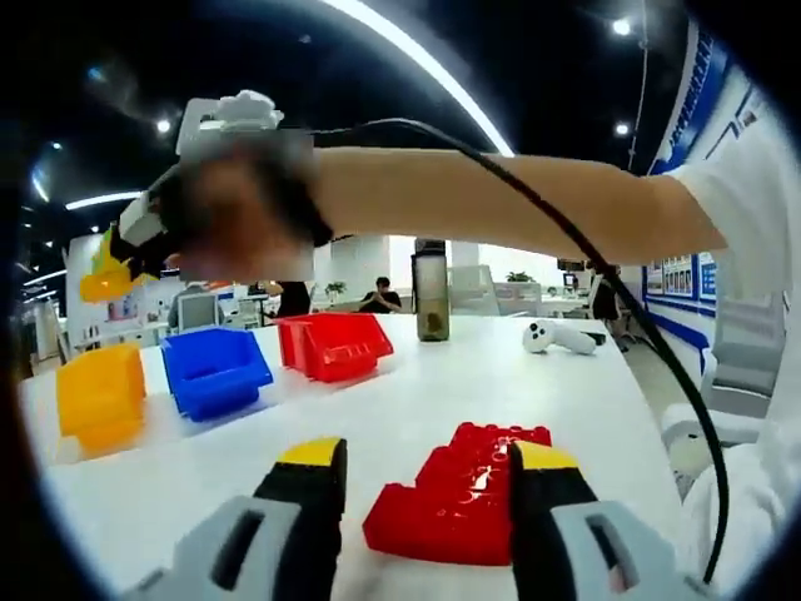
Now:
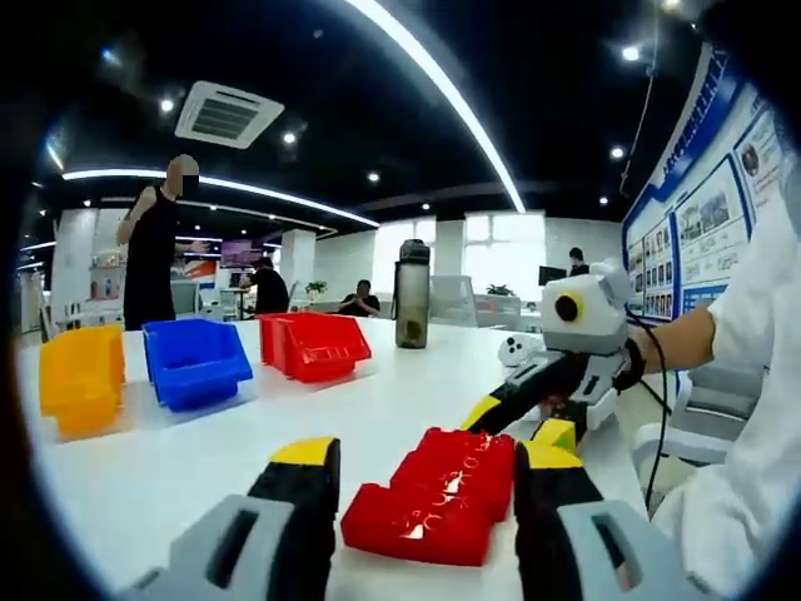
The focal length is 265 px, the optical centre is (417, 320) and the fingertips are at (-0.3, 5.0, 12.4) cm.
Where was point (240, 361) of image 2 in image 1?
[260, 366]
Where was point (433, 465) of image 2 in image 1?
[460, 461]
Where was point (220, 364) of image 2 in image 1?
[239, 372]
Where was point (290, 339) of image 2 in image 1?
[310, 341]
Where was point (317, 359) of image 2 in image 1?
[337, 359]
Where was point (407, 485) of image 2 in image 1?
[432, 484]
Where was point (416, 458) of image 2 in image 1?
[442, 455]
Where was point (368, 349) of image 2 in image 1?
[390, 345]
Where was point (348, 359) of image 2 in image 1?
[369, 357]
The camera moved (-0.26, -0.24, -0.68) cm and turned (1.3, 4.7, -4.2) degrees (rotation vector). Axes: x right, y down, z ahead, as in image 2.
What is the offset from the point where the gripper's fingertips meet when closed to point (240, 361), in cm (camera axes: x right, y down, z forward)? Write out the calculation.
In image 1: (260, 366)
Lens distortion: too large to triangulate
Depth by eye ~ 23.9 cm
Right of the camera ~ -19.2 cm
Down from the camera ~ 4.4 cm
Offset = (right, down, depth) - fingertips = (-19.2, 4.4, 23.9) - (-0.3, 5.0, 12.4) = (-18.9, -0.6, 11.5) cm
Between the fingers? no
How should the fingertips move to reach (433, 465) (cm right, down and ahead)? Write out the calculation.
In image 1: (460, 461)
Lens distortion: too large to triangulate
Depth by eye ~ 13.1 cm
Right of the camera ~ 0.9 cm
Down from the camera ~ 8.0 cm
Offset = (right, down, depth) - fingertips = (0.9, 8.0, 13.1) - (-0.3, 5.0, 12.4) = (1.2, 3.0, 0.7) cm
Between the fingers? no
